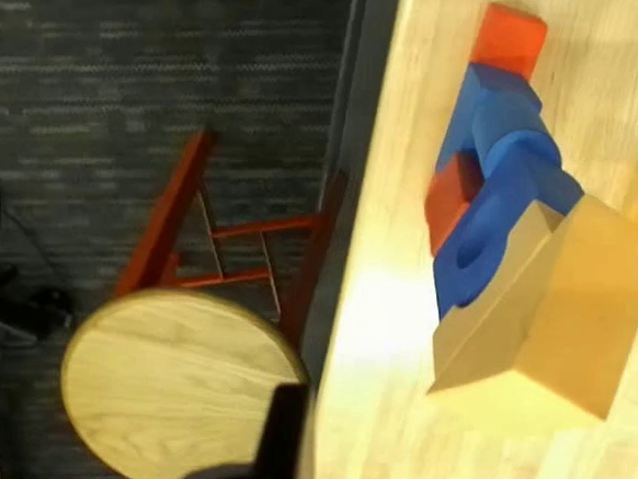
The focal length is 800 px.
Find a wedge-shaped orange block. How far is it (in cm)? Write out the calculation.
Location: (512, 32)
Edges: (478, 30), (539, 51)
Size in pixels = sqrt((539 - 478)^2 + (51 - 30)^2) = 65 px
True size ≈ 4.1 cm
Distance = focal length * true size / size in pixels = 800 * 4.1 / 65 = 50.5 cm
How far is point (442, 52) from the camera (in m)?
0.548
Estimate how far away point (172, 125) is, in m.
1.533
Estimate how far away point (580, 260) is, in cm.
27.5
